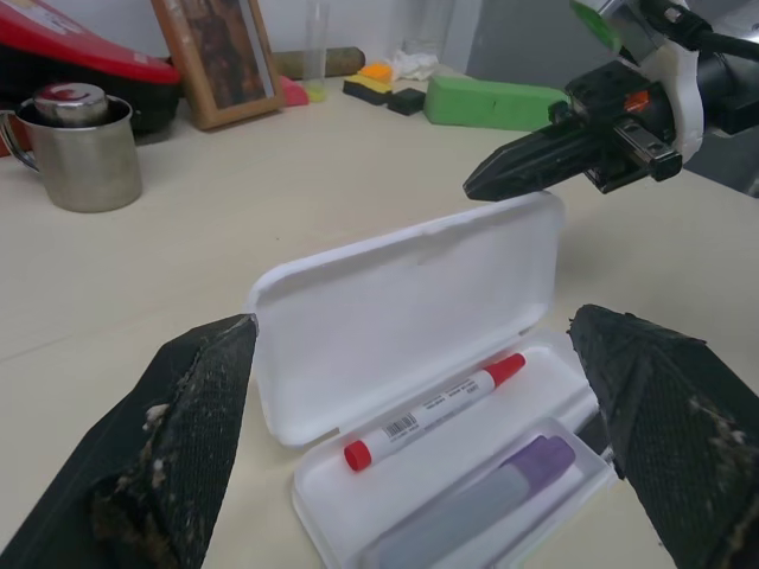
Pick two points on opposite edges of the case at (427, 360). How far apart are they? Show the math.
Actual size ≈ 12.8 cm
Edge pixels: (391, 235), (464, 483)
Apparent size = √((464 - 391)² + (483 - 235)²) = 259 px
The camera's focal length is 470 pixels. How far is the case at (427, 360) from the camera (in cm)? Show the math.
Depth = focal length · actual size / apparent size = 470 · 12.8 / 259 = 23.2 cm
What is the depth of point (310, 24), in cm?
59.2
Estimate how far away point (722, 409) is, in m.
0.061
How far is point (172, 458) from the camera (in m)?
0.062
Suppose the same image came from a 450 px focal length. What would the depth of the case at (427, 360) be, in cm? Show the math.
Depth = focal length · actual size / apparent size = 450 · 12.8 / 259 = 22.2 cm
